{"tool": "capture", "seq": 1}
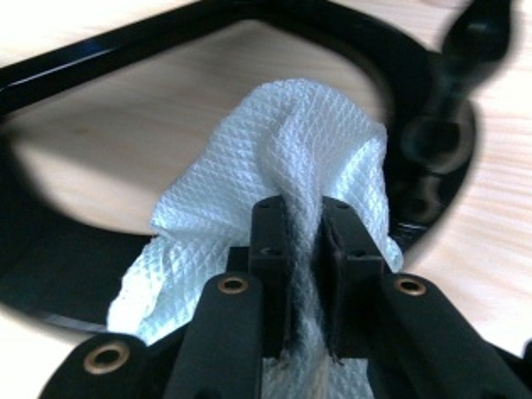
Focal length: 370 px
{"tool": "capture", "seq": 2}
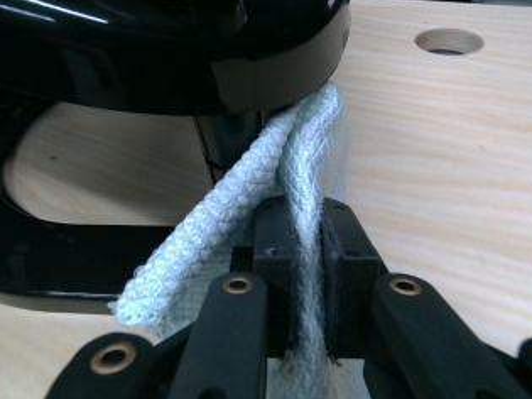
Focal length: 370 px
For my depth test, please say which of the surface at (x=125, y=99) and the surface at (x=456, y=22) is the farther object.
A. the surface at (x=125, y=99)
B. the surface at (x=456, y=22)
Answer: B. the surface at (x=456, y=22)
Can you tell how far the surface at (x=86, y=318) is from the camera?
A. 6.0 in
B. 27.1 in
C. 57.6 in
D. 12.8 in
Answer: A. 6.0 in
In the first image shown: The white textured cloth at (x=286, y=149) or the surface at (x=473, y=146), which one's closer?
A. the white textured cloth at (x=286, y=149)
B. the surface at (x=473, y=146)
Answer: A. the white textured cloth at (x=286, y=149)
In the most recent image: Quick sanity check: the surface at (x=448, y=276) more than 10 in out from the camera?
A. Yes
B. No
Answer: B. No
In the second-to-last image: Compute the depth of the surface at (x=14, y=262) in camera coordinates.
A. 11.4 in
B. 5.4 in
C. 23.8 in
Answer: B. 5.4 in
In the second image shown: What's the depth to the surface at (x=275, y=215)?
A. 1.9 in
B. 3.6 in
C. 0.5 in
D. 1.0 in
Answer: B. 3.6 in
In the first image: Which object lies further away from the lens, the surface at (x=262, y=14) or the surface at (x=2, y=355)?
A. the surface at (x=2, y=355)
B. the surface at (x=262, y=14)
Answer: B. the surface at (x=262, y=14)
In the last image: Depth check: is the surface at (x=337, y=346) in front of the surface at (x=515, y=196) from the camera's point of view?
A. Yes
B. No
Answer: A. Yes
